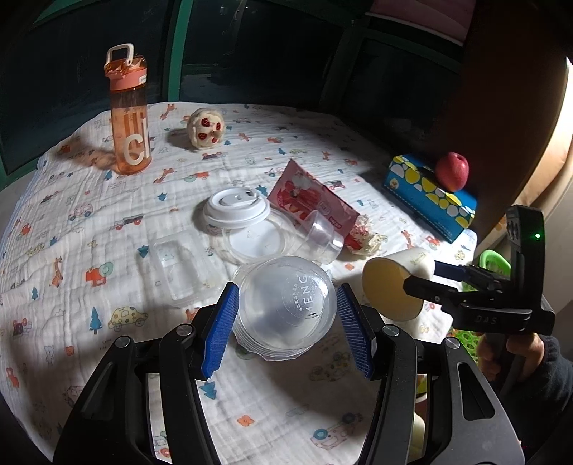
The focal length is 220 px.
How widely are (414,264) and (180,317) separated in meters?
0.247

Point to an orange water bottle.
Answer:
(129,118)

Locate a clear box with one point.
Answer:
(179,265)

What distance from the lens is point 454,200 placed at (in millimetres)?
354

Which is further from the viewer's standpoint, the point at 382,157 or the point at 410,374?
the point at 382,157

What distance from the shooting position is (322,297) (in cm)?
13.9

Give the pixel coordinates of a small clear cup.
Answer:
[322,234]

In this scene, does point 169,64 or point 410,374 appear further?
point 169,64

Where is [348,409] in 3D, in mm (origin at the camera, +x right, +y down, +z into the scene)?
(59, 175, 158)

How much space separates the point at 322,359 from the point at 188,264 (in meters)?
0.183

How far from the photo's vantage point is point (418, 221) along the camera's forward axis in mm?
420

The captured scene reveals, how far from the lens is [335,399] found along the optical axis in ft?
0.544

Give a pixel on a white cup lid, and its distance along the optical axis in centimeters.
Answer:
(235, 209), 27.0 centimeters

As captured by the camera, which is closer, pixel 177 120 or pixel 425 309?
pixel 425 309

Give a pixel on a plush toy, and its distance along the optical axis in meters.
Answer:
(206,129), 0.381 meters

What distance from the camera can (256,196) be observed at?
301 mm

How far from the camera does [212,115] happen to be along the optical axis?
38.3 cm

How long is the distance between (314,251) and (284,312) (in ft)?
0.452

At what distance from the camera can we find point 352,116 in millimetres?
788

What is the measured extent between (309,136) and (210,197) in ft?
1.356

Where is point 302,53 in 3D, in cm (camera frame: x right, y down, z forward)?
(4.7, -61.1, 57.4)

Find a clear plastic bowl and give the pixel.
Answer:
(287, 304)

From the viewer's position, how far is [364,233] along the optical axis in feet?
0.928
